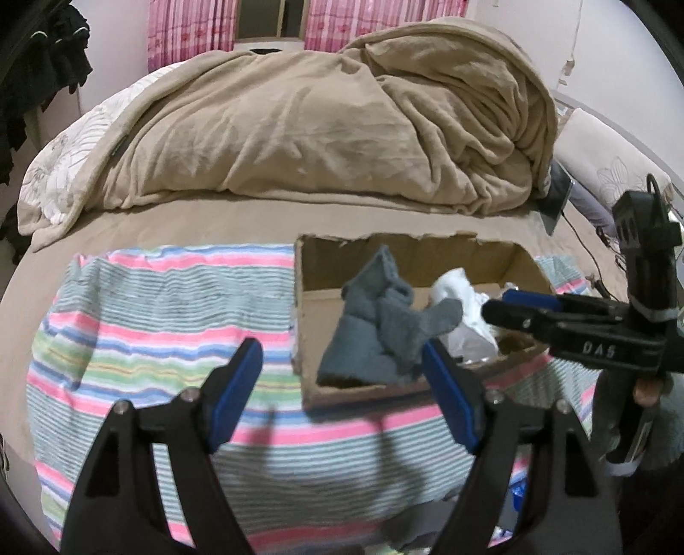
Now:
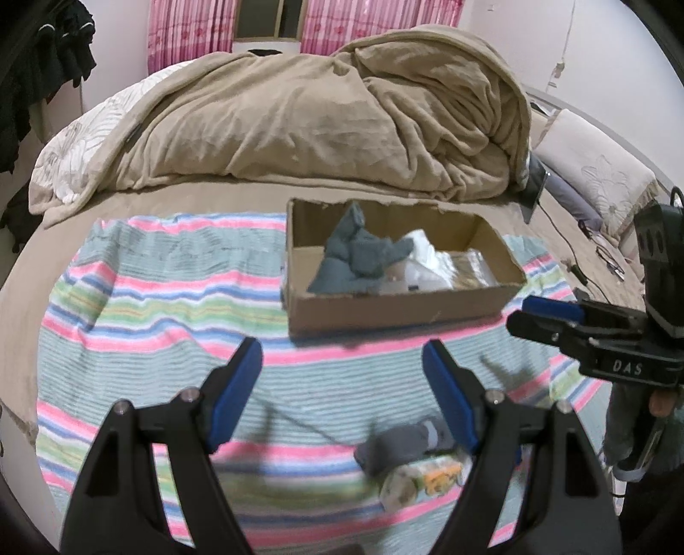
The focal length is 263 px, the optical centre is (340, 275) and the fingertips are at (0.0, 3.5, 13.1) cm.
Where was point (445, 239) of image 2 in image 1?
[479, 270]
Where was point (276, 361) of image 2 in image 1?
[288, 440]
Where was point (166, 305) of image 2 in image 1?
[156, 366]
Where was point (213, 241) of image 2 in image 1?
[206, 284]
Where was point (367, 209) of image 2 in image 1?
[396, 248]
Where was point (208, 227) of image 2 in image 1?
[200, 266]
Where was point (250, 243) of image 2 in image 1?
[251, 286]
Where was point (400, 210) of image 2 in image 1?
[433, 243]
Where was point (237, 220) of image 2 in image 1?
[234, 255]
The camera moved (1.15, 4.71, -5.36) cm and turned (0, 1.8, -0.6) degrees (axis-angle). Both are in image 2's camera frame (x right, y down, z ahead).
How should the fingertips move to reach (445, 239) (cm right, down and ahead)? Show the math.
Same point in image 1: (479, 270)
Lens distortion: too large to triangulate
Estimated depth: about 33.4 cm
Right of the camera: about 14.3 cm
Down from the camera: about -5.0 cm
From the fingertips = (right, down, depth) - fingertips = (14.3, -5.0, 33.4) - (0.0, 3.5, 13.1) = (14.3, -8.5, 20.3) cm
Between the fingers? no
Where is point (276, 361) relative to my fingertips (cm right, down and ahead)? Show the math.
Same point in image 1: (288, 440)
Lens distortion: too large to triangulate
Estimated depth: about 21.7 cm
Right of the camera: about -5.6 cm
Down from the camera: about 7.6 cm
From the fingertips = (right, down, depth) - fingertips = (-5.6, 7.6, 21.7) - (0.0, 3.5, 13.1) = (-5.6, 4.1, 8.6) cm
Between the fingers? no
